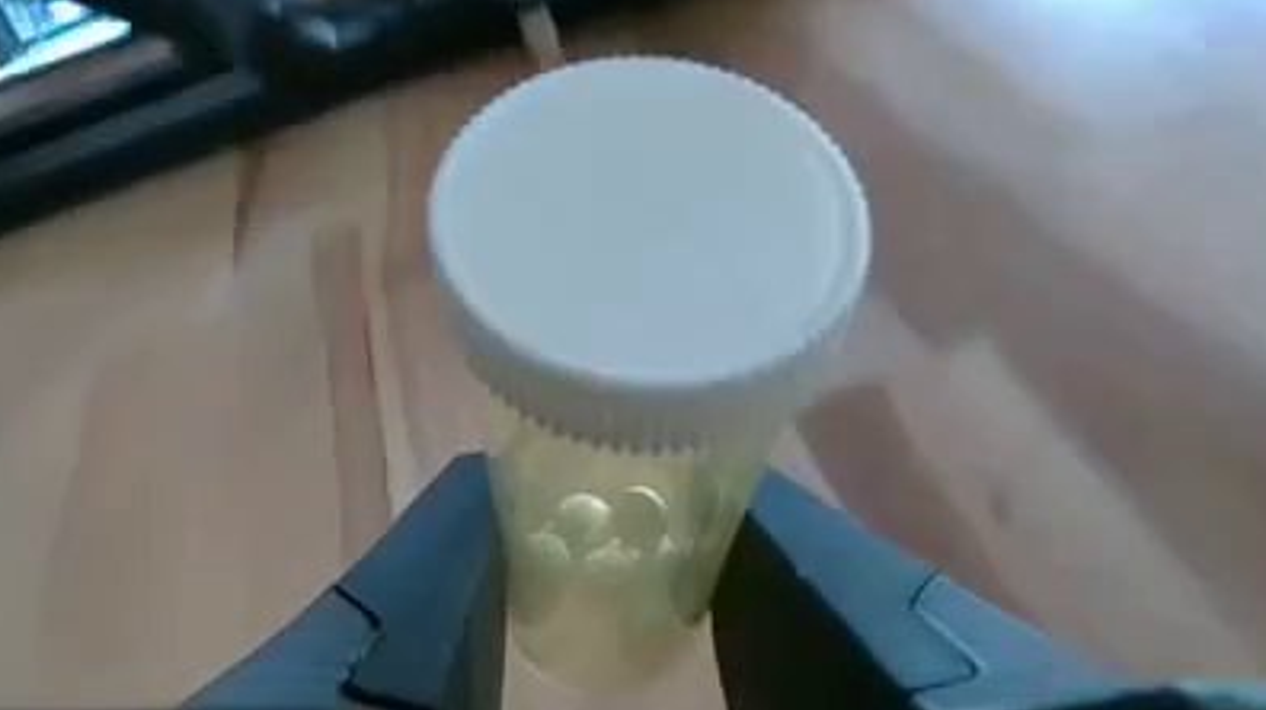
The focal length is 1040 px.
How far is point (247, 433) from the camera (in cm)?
26.6
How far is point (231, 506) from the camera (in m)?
0.25
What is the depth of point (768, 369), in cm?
5.7
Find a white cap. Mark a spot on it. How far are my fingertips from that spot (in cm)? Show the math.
Where the fingertips would meet: pixel (608, 492), depth: about 10.9 cm
White cap: pixel (650, 244), depth: about 6.1 cm
Ahead = object depth - fingertip depth = 6.1 - 10.9 = -4.8 cm
Right of the fingertips: about -0.2 cm
Down from the fingertips: about -2.3 cm
Total distance = sqrt(ahead^2 + right^2 + down^2) = sqrt((-4.8)^2 + (-0.2)^2 + (-2.3)^2) = 5.3 cm
